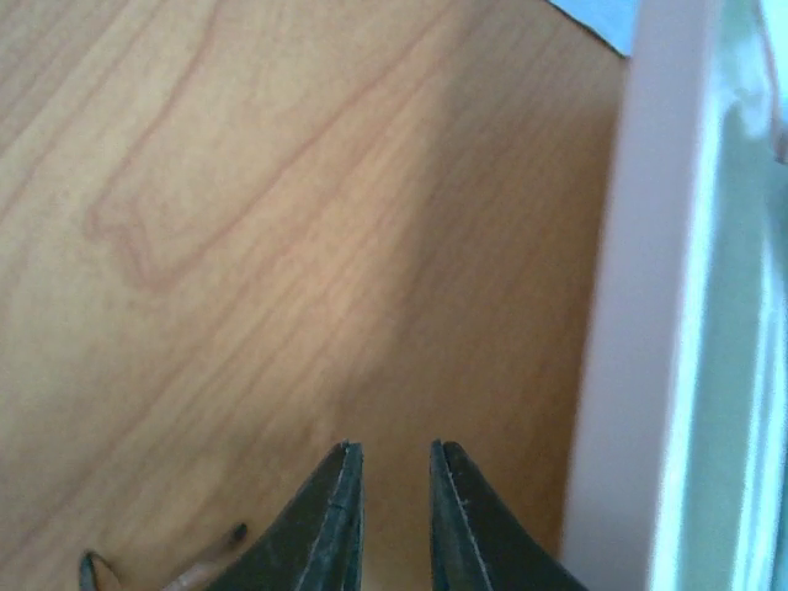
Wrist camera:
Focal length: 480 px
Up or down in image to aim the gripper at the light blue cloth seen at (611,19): up
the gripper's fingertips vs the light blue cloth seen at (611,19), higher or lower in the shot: lower
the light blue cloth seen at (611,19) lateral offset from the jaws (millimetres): right 60
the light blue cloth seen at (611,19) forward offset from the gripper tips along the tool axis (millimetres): 84
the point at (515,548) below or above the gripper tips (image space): below
